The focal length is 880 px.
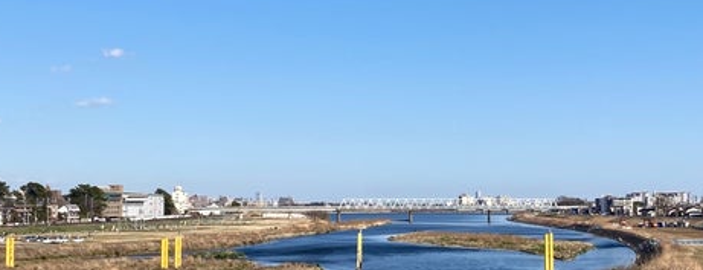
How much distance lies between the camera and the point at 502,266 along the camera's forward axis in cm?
7369

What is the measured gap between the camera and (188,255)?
258 ft

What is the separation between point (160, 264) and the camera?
199 feet

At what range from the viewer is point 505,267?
71.8 metres

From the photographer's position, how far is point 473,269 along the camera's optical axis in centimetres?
7025

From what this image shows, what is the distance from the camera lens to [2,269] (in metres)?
56.2

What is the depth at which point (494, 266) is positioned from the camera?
73.8 meters

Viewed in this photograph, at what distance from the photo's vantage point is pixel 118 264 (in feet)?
193

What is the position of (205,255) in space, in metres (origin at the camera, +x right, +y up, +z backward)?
(-12.62, -10.41, -76.27)

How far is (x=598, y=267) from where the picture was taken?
229ft
